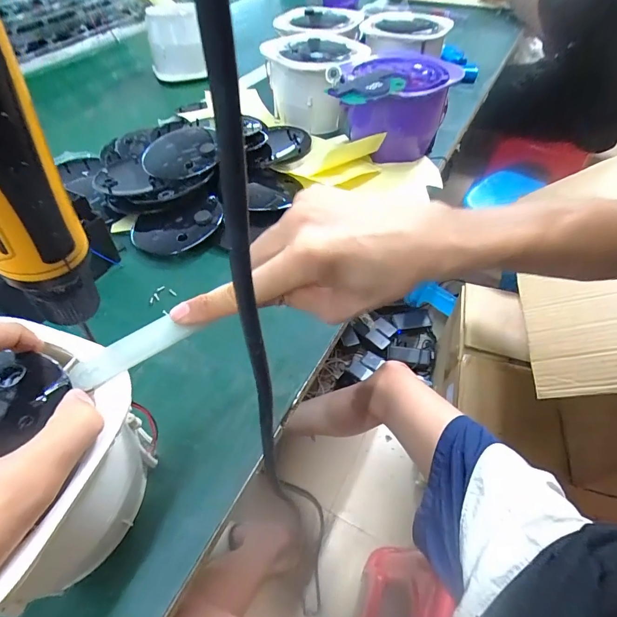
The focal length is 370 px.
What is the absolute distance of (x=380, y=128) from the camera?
50.3cm

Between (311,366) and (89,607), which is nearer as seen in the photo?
(89,607)

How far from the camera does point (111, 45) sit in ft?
2.66

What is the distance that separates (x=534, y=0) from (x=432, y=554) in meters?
1.28

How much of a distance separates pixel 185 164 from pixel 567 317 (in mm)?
561

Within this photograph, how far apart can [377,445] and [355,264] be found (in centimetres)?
91.9

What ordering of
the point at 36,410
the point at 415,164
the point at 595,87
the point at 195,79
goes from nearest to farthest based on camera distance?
the point at 36,410 → the point at 415,164 → the point at 195,79 → the point at 595,87

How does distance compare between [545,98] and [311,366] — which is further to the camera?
[545,98]

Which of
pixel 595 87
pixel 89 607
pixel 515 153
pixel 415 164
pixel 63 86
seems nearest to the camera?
pixel 89 607

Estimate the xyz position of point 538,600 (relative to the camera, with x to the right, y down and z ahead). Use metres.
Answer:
(0.228, 0.289, 0.366)

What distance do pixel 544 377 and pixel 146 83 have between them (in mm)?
1070

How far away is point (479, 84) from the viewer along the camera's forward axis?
695 millimetres

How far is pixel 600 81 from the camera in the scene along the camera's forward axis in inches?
39.91

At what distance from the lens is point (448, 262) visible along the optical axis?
220 millimetres

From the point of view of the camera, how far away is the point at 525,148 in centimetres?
120.3

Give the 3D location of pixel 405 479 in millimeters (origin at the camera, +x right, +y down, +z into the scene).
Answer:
(255, 450, 972)

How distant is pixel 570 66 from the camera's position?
950 mm

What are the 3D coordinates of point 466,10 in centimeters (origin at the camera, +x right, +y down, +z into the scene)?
(37.3, -70.1, 87.0)

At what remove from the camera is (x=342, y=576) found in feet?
2.66

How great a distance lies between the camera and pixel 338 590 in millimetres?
783

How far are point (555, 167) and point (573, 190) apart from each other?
67.9cm

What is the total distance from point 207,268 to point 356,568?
2.629 ft

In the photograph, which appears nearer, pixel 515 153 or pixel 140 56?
pixel 140 56
